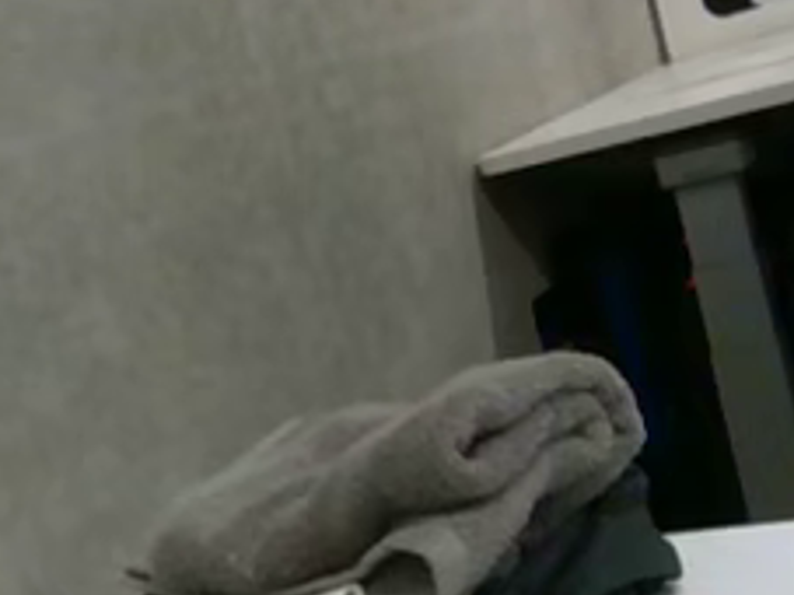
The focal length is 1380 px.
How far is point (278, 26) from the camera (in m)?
1.380
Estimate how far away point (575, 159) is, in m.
1.942
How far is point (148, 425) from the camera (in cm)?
109.3
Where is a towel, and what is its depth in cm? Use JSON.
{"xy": [397, 505], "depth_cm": 58.0}
